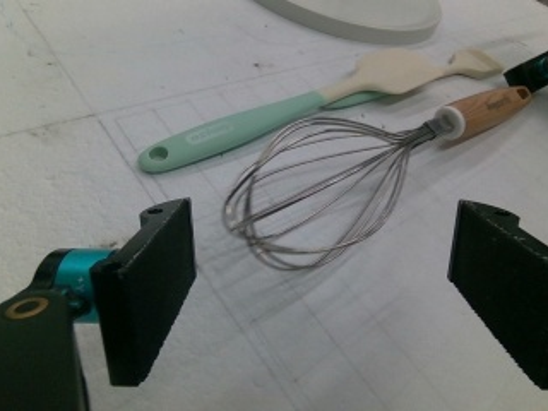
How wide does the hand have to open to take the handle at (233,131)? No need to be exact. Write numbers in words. Fifteen millimetres.
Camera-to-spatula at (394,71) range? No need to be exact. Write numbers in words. Two hundred forty-two millimetres.
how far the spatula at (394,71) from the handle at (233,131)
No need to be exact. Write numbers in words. One hundred twenty-seven millimetres.
